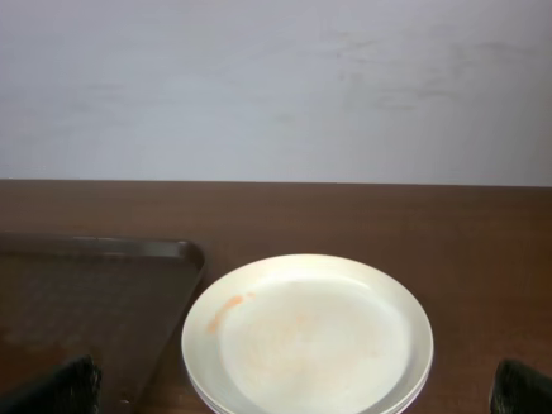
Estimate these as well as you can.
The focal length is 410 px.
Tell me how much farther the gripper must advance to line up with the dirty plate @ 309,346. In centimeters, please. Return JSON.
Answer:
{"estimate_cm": 18.5}
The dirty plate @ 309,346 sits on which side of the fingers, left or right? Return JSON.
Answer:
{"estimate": "right"}
